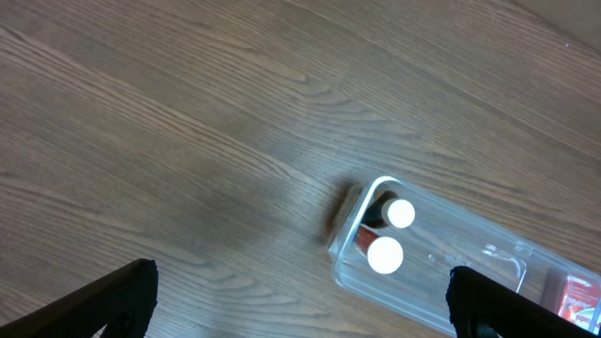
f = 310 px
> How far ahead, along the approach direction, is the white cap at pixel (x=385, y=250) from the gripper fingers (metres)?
About 0.152 m along the axis.
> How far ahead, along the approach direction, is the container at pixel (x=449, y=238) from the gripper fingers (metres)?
About 0.282 m along the axis.
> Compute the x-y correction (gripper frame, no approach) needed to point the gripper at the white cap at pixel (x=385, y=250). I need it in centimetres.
Shift 7.8 cm right and 12.0 cm down.
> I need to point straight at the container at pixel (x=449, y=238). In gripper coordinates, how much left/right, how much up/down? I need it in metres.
Move the gripper 0.214 m right and 0.212 m down.
